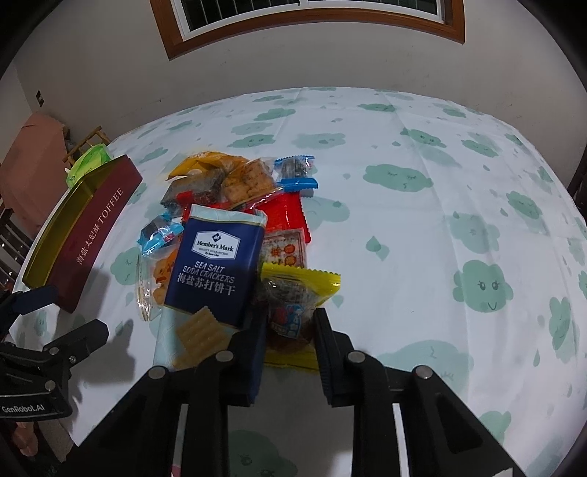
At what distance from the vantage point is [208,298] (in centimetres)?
12.0

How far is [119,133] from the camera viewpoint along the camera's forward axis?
3.903 feet

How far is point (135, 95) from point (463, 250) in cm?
176.4

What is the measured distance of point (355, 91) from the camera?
37.0cm

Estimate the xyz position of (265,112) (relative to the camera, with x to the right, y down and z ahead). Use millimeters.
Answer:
(-41, -247, 339)

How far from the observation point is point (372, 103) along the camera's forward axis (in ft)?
1.051

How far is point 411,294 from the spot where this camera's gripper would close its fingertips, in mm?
81

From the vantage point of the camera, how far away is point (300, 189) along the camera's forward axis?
184 mm

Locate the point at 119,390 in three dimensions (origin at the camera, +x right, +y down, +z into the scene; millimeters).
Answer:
(-137, 110, 117)

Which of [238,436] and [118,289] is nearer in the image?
[238,436]

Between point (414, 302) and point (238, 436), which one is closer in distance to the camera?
point (238, 436)

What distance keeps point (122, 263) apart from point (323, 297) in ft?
0.686

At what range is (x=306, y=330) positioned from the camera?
0.339ft

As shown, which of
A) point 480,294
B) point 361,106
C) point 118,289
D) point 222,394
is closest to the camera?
point 222,394

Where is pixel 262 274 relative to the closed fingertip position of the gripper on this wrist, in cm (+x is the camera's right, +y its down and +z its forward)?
(-1.5, -2.6, -1.5)

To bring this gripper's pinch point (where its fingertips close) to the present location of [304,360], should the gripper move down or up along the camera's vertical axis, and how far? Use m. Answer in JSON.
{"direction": "down", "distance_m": 0.021}

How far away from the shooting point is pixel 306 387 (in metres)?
0.112

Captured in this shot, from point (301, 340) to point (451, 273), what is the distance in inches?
4.76

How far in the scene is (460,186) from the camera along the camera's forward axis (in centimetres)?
18.0

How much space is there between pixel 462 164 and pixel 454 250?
0.482 ft

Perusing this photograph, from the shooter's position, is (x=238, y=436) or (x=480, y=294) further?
(x=480, y=294)

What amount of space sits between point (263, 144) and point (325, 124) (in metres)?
0.097

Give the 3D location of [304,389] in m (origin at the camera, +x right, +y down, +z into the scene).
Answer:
(0.009, 0.077, 0.112)

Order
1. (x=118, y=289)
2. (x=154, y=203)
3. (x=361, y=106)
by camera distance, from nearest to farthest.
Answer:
1. (x=118, y=289)
2. (x=154, y=203)
3. (x=361, y=106)

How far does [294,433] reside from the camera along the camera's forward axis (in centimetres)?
9.7

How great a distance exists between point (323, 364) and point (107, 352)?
0.188 meters

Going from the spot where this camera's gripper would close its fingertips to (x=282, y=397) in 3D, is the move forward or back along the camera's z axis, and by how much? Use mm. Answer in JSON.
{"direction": "back", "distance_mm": 19}
